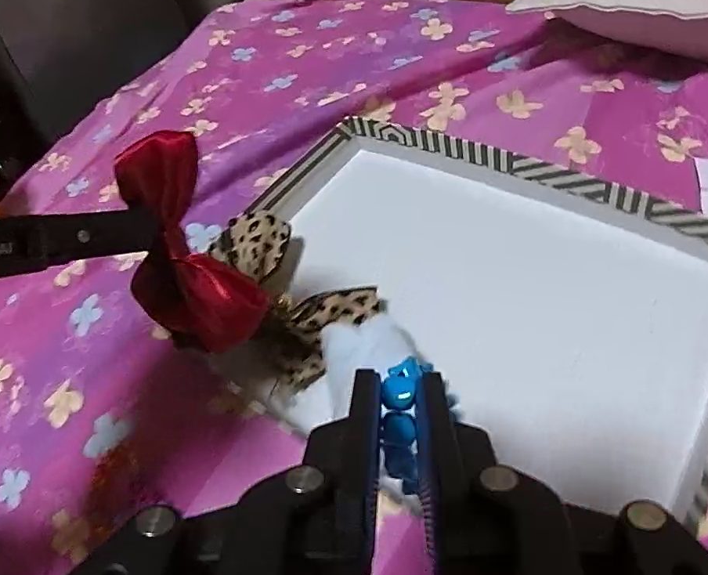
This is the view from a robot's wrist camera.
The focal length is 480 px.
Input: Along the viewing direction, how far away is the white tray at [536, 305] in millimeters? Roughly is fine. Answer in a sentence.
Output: From the viewpoint of this photo, the white tray at [536, 305] is 272 millimeters away.
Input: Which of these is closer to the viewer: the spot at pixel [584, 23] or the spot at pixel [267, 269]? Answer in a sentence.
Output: In the depth comparison of the spot at pixel [584, 23] and the spot at pixel [267, 269], the closer one is the spot at pixel [267, 269].
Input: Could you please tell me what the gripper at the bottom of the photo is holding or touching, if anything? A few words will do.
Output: Shiny blue beads
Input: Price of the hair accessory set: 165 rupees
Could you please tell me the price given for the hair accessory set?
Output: The hair accessory set is priced at 165 rupees.
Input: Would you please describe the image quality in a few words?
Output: Slightly soft and grainy
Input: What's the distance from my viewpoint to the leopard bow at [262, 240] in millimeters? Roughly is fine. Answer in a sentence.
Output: The distance from the camera to the leopard bow at [262, 240] is 321 millimeters.
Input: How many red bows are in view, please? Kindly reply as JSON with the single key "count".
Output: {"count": 1}
